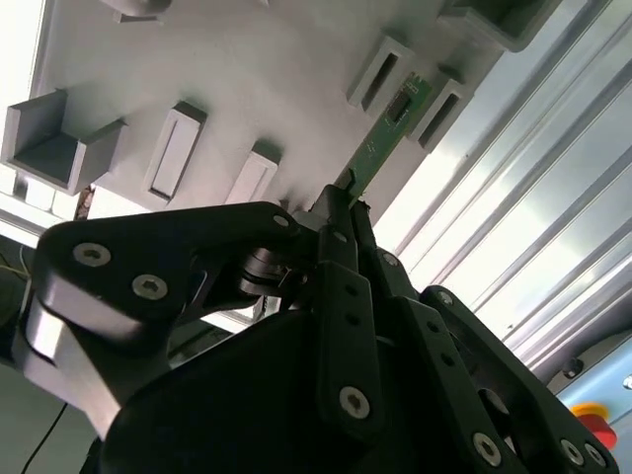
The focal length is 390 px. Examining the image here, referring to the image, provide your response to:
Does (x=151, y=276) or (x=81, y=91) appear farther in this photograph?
(x=81, y=91)

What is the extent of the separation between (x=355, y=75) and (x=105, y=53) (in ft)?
0.434

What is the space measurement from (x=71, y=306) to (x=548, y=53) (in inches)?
9.42

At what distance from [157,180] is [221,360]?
0.610ft

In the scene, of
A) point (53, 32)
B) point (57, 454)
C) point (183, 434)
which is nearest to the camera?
point (183, 434)

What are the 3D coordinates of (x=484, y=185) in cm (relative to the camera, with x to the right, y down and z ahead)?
(10.6, -3.1, 24.2)

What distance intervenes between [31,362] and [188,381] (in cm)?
3.8

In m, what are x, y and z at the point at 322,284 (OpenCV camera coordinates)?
(0.002, 0.011, 0.090)

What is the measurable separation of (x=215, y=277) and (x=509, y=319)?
0.269 m

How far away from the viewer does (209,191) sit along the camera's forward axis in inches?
9.47

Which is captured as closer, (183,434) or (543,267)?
(183,434)

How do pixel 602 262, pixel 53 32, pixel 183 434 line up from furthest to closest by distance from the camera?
pixel 602 262 → pixel 53 32 → pixel 183 434

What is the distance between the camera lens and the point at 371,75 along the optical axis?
18.4cm

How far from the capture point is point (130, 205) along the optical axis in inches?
10.12

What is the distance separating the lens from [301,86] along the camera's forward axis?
0.208 meters

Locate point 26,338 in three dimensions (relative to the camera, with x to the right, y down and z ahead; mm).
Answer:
(-56, 20, 75)

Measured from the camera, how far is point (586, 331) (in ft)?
0.983

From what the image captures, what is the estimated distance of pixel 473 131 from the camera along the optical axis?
0.225 meters

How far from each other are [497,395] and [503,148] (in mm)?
175

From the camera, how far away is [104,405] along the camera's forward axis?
0.209 ft

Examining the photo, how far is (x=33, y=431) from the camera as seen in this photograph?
133.0 centimetres

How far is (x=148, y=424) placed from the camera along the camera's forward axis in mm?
54
